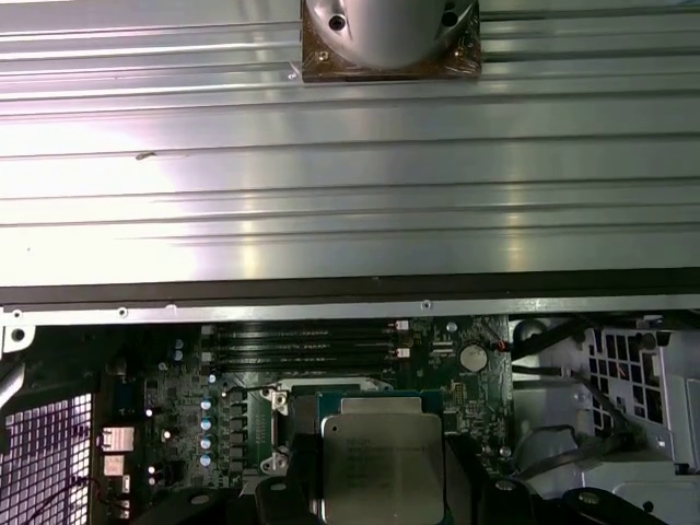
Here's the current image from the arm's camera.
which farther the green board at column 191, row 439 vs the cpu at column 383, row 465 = The green board
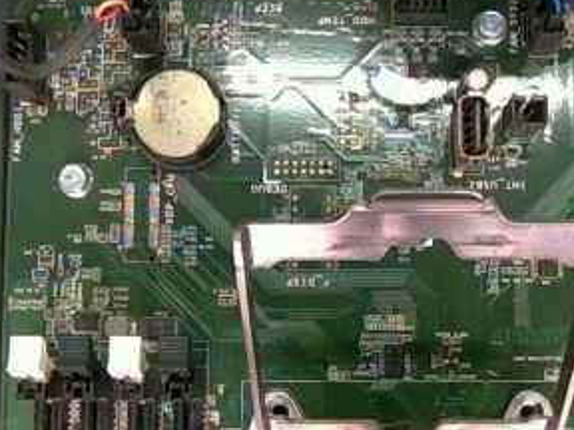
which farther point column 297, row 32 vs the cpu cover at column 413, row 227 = Point column 297, row 32
